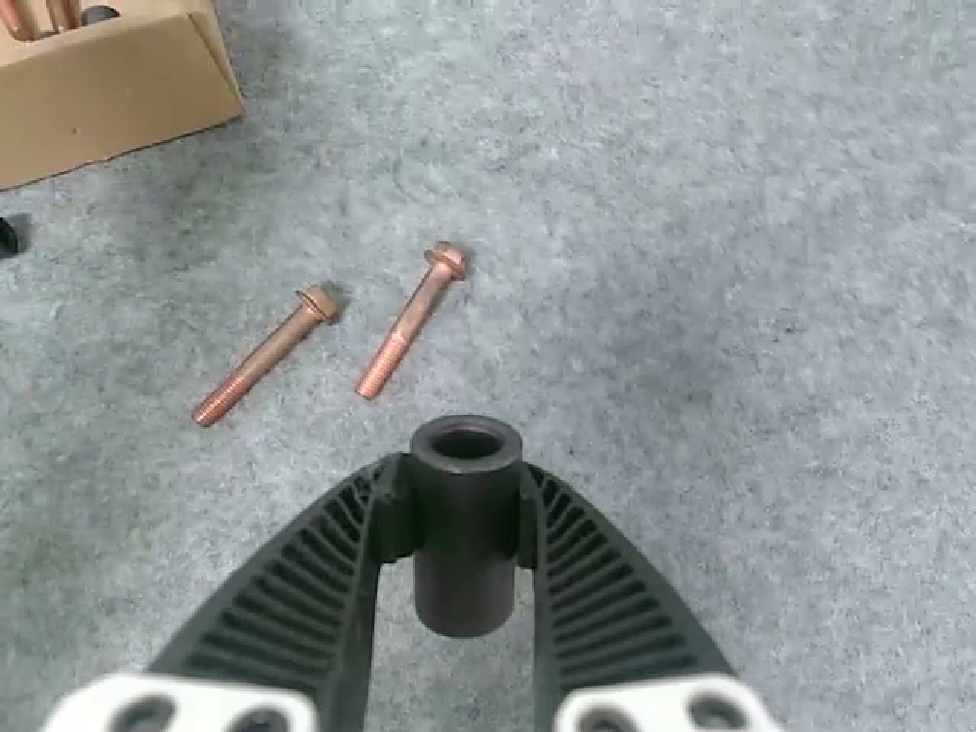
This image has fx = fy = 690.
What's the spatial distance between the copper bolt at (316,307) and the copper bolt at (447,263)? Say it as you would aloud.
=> Six centimetres.
